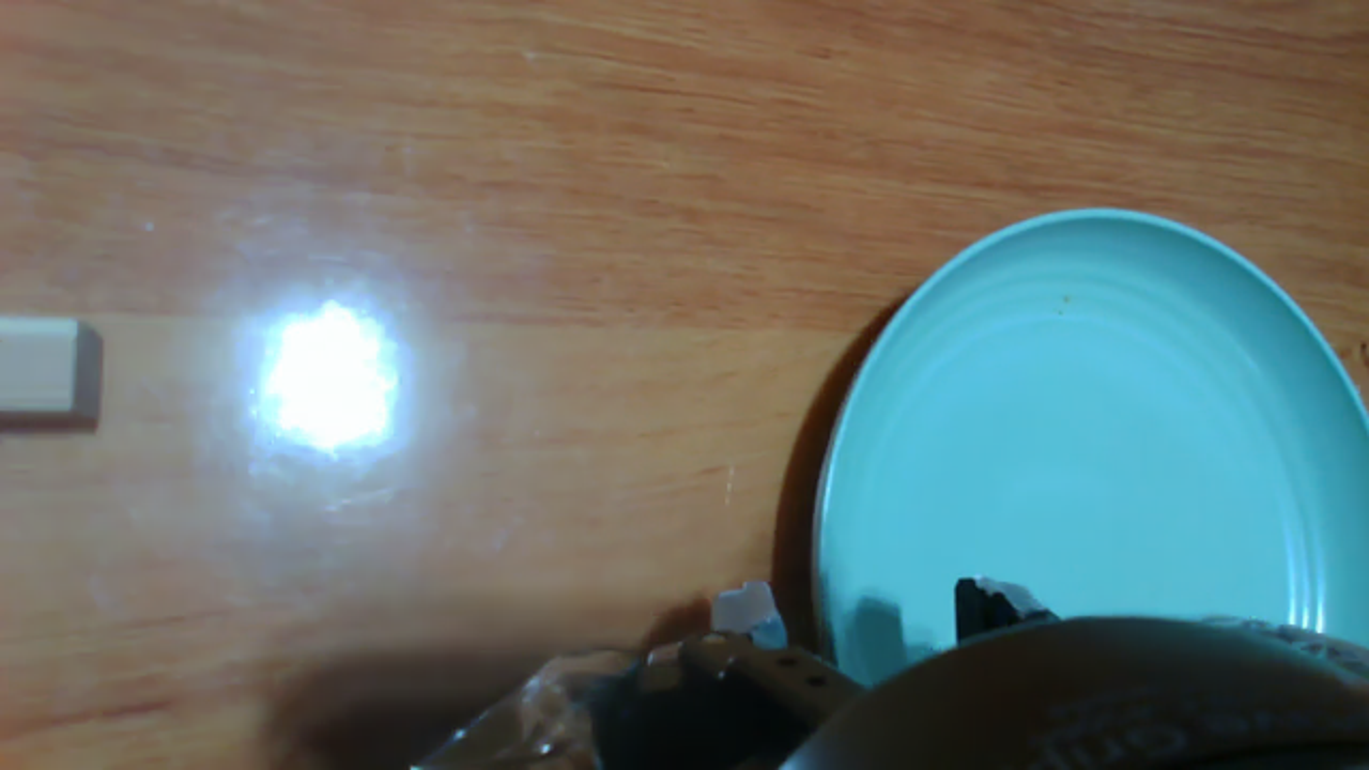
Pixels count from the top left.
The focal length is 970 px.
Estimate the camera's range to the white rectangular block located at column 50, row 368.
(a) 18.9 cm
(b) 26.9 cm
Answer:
(a) 18.9 cm
